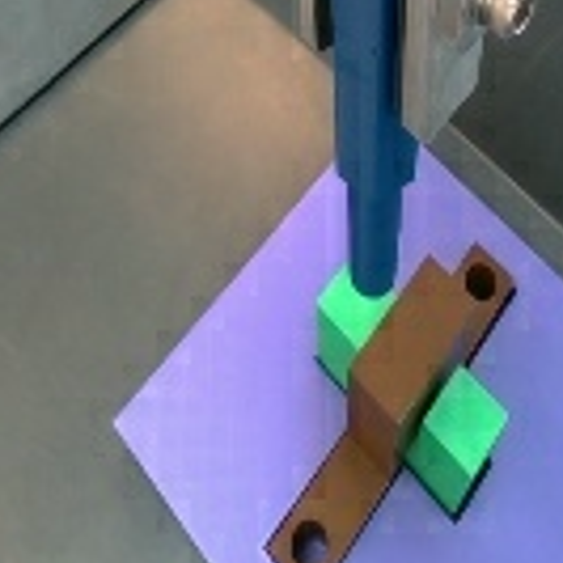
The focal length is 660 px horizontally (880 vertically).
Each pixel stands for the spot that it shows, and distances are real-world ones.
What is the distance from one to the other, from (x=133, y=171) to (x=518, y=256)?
0.284 meters

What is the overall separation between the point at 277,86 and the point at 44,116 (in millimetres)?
183

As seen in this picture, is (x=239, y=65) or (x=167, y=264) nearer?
(x=167, y=264)

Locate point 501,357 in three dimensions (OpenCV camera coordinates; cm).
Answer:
(12.8, 3.3, 37.9)

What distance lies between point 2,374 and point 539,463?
1.116 ft

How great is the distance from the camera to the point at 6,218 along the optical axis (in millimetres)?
499

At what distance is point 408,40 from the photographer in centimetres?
12.1

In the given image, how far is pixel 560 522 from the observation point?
346 millimetres

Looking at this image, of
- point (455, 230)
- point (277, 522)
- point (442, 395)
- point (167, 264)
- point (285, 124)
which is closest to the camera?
point (442, 395)

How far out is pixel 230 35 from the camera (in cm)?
54.6

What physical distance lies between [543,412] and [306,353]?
0.137 meters

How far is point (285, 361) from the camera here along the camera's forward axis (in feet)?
1.274

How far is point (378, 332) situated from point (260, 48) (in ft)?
0.955

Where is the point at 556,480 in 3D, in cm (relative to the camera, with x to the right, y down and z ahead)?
(14.9, 8.1, 35.3)

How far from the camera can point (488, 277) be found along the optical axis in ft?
1.287

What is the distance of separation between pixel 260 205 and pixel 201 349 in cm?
12.1

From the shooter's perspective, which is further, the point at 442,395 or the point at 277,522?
the point at 277,522

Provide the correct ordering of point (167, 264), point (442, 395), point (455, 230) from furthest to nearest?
point (167, 264) → point (455, 230) → point (442, 395)

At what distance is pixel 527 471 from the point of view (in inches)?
14.02

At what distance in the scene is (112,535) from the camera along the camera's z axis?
41.8cm

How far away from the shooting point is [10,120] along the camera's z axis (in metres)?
0.530

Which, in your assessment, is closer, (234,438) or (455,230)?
(234,438)

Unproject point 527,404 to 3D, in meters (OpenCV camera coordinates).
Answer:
(0.139, 0.052, 0.369)
